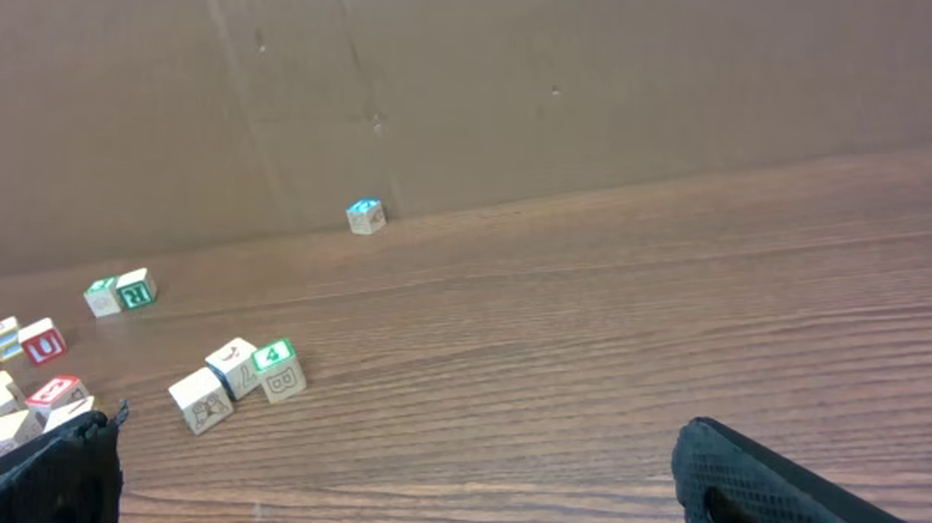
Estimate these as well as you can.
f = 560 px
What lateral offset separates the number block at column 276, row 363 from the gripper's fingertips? Maybe 9.8 centimetres to the left.
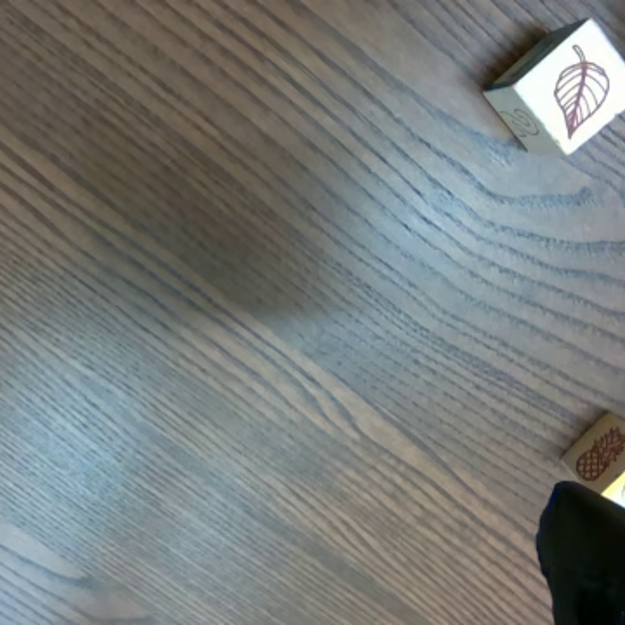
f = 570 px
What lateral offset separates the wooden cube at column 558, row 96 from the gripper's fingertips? Maybe 10.2 centimetres to the right.
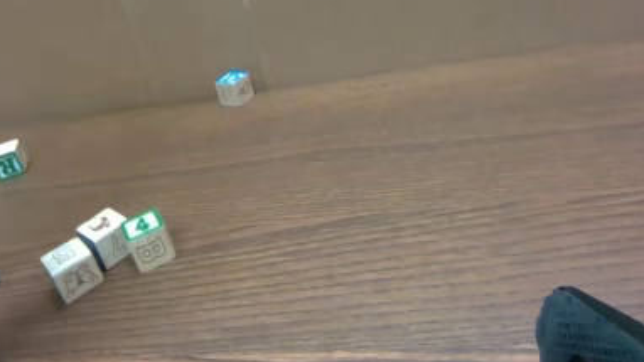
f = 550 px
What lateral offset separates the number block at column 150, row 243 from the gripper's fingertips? Maybe 9.5 centimetres to the left.
